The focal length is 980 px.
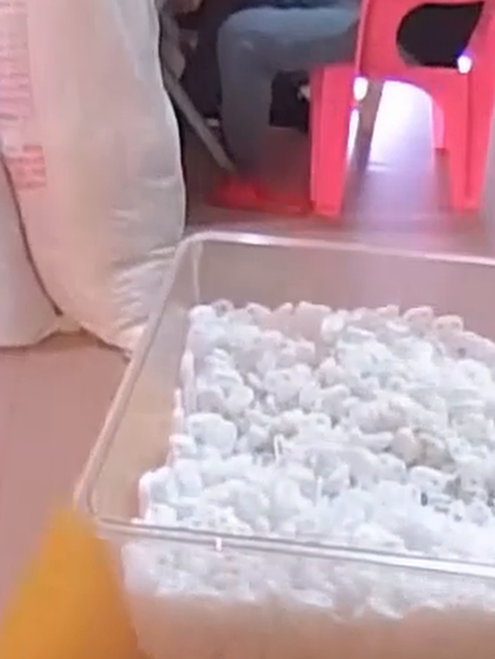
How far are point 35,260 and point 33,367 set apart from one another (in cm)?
18.0

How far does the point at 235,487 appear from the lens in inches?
21.77

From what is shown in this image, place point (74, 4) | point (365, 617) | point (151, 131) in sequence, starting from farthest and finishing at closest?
point (151, 131) > point (74, 4) > point (365, 617)

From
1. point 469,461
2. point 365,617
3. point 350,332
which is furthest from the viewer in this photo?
point 350,332

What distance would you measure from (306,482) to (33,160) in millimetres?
1187

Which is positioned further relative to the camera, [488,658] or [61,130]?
[61,130]

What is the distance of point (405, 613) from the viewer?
0.472 meters

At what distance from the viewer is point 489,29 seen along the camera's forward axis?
2080 mm

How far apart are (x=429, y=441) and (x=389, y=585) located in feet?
0.413

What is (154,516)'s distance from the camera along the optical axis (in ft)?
1.753

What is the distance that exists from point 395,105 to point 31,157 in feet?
4.274

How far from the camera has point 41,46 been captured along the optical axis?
1.561 m

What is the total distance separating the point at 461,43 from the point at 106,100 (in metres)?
0.918

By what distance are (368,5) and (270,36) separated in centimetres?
22.9

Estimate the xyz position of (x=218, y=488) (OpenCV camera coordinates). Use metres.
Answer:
(-0.017, 0.091, 0.554)

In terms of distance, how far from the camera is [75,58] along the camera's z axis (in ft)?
5.077

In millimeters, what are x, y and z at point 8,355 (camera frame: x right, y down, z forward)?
(-409, 46, 1687)

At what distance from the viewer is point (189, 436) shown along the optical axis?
0.608 meters

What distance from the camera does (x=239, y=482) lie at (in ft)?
1.826

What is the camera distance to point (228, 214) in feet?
7.448

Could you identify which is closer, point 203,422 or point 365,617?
point 365,617

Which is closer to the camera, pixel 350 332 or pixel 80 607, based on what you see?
pixel 80 607

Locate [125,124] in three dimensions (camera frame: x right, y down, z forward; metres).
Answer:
(-0.198, -0.333, 1.627)
